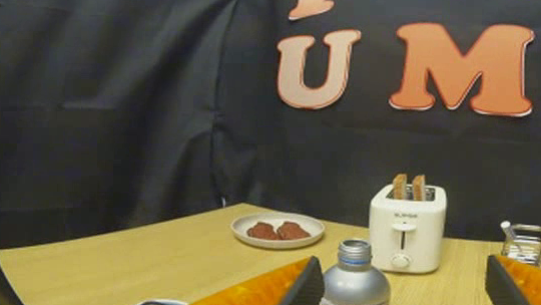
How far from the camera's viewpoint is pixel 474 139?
67.9cm

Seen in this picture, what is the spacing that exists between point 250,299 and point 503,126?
2.527 ft

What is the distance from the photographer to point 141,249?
0.629 m

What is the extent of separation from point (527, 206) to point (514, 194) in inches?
1.99

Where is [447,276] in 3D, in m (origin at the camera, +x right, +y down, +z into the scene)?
(0.292, 0.259, 0.480)

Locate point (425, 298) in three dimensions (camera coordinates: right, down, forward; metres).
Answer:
(0.219, 0.266, 0.422)

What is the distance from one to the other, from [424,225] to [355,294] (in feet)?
0.937

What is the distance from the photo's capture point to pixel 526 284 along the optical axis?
8.4 centimetres

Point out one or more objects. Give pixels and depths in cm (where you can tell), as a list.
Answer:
- glass holder [526,243]
- toaster [408,228]: 48.7 cm
- bottle [354,302]: 26.4 cm

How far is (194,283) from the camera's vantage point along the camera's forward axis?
1.636 ft

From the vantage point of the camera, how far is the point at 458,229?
28.33 inches

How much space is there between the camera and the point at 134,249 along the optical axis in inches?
24.44

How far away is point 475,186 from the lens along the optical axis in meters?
0.684

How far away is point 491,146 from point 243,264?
637mm

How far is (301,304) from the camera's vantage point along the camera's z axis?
0.116 metres
